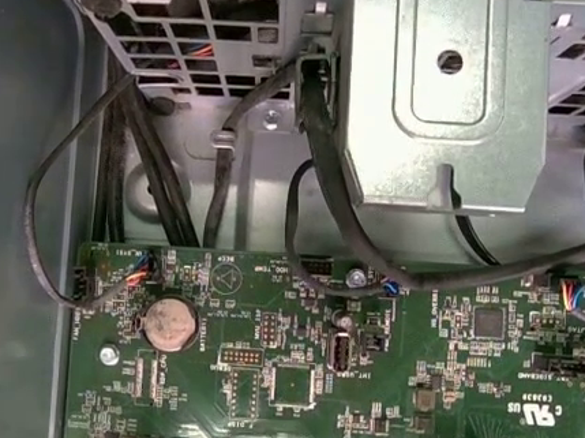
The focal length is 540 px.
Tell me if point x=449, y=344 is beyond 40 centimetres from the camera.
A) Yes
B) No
B)

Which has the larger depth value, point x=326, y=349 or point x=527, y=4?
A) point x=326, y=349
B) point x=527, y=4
A)

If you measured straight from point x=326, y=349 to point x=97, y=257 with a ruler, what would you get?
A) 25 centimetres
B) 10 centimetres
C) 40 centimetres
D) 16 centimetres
B)

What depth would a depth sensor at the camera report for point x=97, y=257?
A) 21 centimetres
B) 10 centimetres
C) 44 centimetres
A)

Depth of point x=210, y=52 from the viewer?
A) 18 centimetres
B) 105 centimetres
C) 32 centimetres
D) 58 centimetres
A)

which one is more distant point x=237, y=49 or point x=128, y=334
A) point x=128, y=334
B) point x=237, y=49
A)

